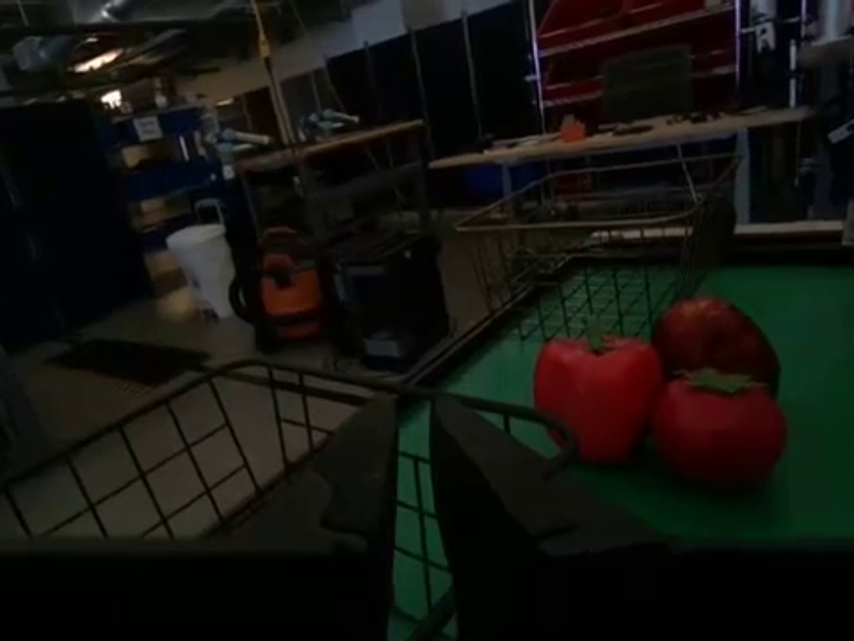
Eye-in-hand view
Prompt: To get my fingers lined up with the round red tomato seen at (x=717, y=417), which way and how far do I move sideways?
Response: 0.174m to the right

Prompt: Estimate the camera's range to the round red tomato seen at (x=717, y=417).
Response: 0.305m

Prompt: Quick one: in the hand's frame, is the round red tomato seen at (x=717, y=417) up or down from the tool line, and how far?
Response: 0.095m down

